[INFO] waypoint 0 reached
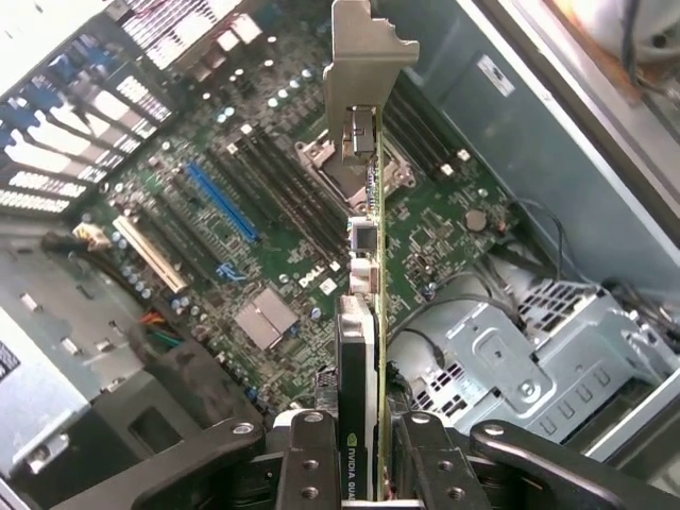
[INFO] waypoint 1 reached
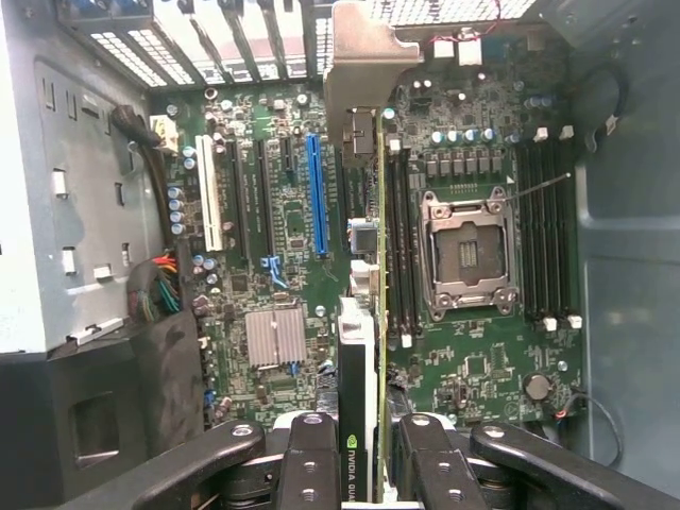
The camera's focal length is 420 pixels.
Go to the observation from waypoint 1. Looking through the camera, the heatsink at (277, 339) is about three hundred twenty-nine millimetres away.
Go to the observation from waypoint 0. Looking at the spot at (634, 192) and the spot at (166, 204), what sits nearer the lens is the spot at (634, 192).
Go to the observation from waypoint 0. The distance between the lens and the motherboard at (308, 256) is three hundred ninety-three millimetres.
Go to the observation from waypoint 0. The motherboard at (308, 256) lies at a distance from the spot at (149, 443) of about two hundred one millimetres.
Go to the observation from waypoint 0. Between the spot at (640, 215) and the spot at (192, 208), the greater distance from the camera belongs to the spot at (192, 208).
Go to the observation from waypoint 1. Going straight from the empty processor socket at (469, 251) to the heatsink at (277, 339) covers one hundred sixty-seven millimetres.
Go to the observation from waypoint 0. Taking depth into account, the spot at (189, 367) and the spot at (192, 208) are one hundred forty-eight millimetres apart.
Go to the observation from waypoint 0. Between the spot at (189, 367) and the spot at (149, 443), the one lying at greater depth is the spot at (189, 367).
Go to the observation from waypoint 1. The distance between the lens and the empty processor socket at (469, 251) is three hundred thirty-three millimetres.
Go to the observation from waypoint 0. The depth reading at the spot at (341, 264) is three hundred ninety-two millimetres.
